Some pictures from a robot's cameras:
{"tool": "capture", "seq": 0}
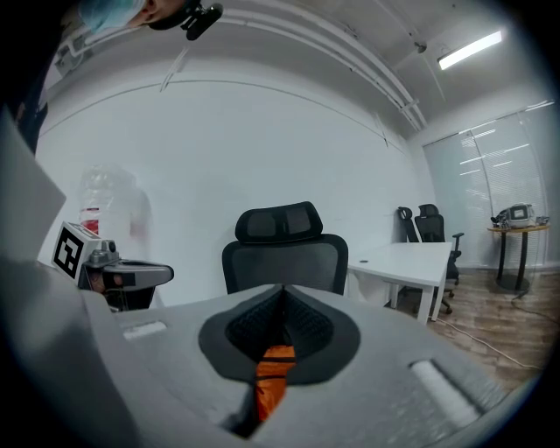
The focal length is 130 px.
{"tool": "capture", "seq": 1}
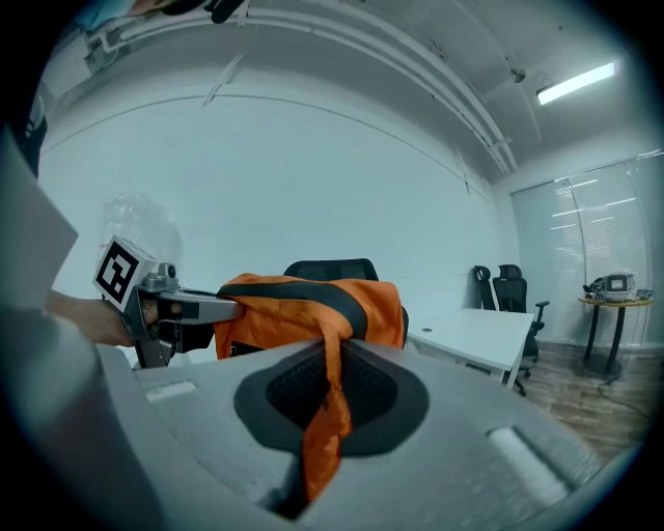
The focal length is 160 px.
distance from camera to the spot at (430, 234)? 107.1 cm.
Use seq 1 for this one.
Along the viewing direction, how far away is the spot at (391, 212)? 93.5 cm.
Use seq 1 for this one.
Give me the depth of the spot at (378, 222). 88.6 cm.
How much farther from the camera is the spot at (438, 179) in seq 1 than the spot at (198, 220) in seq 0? 62.1 cm.
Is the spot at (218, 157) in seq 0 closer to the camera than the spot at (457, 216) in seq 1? Yes.
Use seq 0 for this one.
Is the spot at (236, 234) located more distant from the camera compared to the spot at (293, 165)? No.
